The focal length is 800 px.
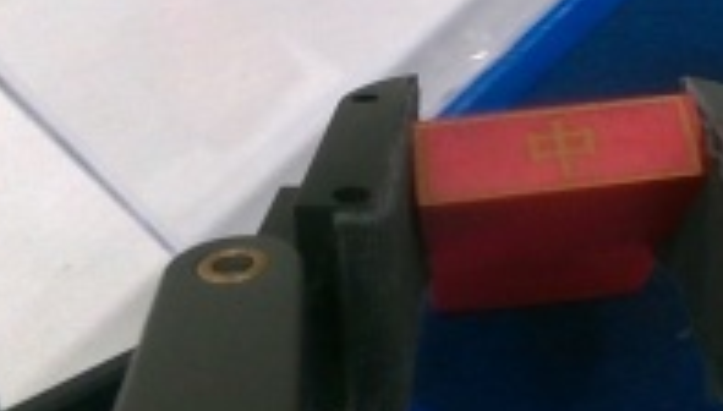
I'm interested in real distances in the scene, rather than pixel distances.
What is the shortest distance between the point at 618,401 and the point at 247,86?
100 millimetres

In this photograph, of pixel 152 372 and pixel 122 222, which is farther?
pixel 122 222

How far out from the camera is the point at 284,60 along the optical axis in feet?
0.577

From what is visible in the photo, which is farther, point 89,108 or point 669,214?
point 89,108

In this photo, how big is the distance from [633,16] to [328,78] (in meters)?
0.065

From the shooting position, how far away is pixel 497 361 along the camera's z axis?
0.428ft

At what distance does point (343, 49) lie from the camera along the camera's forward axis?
0.175m

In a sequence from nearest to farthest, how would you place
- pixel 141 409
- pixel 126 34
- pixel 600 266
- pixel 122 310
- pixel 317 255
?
pixel 141 409 < pixel 317 255 < pixel 600 266 < pixel 122 310 < pixel 126 34

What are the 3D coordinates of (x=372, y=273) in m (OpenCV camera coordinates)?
(0.001, 0.007, 0.083)

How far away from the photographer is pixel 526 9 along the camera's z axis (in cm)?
17.3

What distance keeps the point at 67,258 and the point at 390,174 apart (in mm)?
96

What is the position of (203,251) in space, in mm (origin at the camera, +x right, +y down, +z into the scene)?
(-15, 5, 83)

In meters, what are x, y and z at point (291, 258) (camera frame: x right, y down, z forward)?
(-0.007, 0.005, 0.081)

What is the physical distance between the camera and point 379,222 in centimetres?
8.2

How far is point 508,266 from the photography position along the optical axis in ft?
0.361

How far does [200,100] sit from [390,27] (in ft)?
0.142

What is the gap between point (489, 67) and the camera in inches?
5.83

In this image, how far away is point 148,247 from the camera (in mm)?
162

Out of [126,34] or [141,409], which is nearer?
[141,409]

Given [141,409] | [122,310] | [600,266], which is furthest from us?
[122,310]

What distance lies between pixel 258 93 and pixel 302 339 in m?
0.111

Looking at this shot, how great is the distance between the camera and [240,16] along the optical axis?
0.596 feet

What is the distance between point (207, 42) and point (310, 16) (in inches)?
0.90
